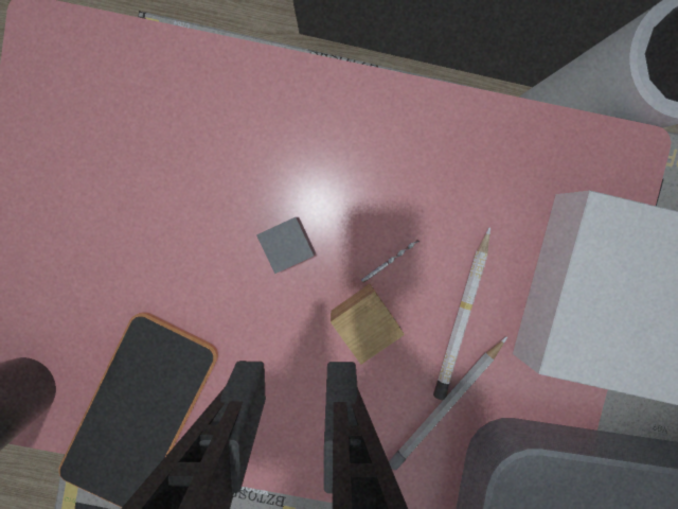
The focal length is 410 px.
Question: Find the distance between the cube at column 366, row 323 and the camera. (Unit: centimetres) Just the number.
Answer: 29.5

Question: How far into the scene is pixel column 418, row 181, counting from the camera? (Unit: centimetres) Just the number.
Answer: 32.5

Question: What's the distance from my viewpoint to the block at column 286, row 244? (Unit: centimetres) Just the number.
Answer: 29.7

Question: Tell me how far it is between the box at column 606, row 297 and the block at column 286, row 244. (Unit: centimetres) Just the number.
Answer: 22.7

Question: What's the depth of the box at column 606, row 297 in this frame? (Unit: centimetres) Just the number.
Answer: 28.8

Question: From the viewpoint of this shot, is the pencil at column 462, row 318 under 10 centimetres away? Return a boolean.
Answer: false

